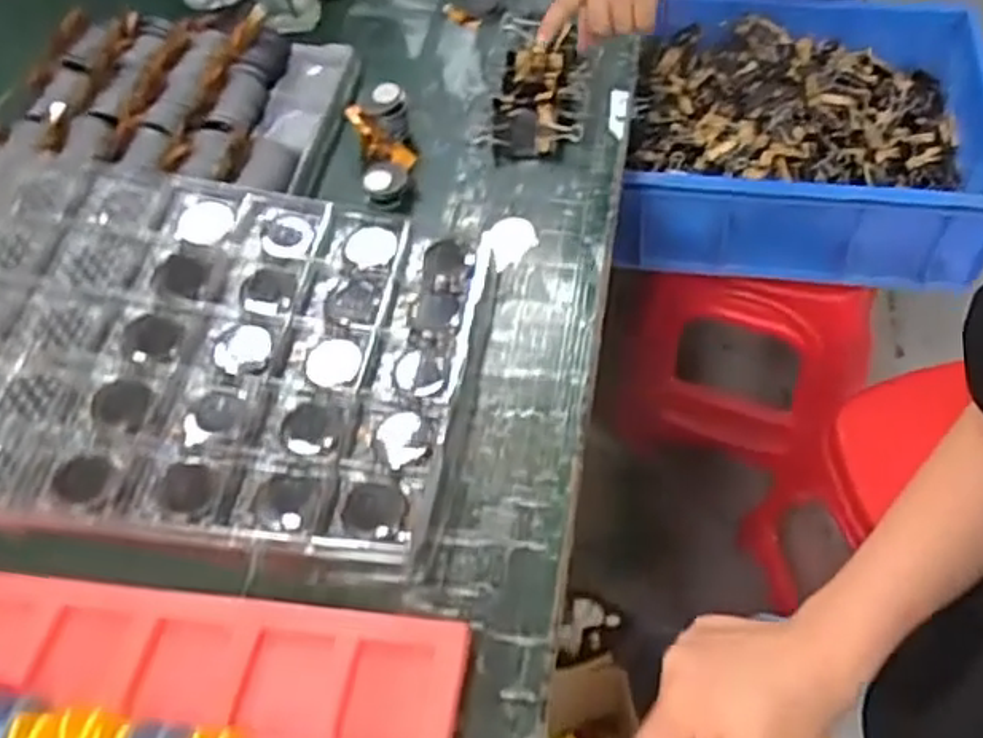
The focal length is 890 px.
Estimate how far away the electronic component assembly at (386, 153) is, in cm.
86.6
